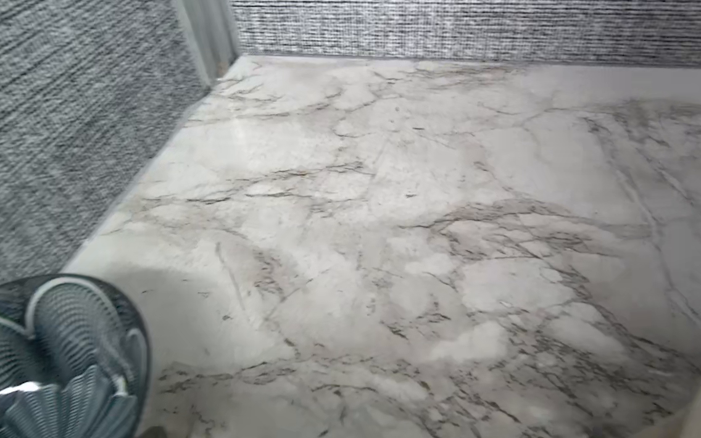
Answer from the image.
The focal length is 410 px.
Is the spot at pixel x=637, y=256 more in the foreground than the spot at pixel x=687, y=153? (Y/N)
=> Y.
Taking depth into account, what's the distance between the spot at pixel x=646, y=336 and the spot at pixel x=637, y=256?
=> 4.9 cm.
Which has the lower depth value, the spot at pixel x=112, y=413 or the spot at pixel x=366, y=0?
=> The spot at pixel x=112, y=413.
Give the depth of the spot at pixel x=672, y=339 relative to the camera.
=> 19.5 cm.
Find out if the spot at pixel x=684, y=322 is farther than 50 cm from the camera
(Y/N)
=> N.
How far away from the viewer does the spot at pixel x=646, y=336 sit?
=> 19.7 cm.
